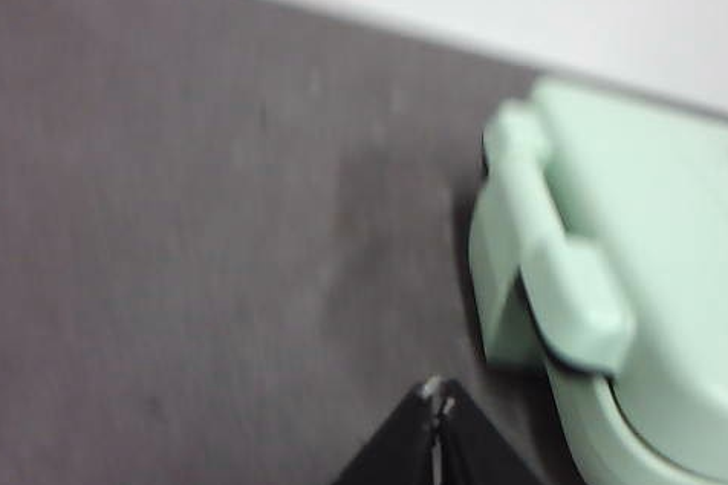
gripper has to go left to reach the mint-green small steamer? No.
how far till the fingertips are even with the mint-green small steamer ~12.8 cm.
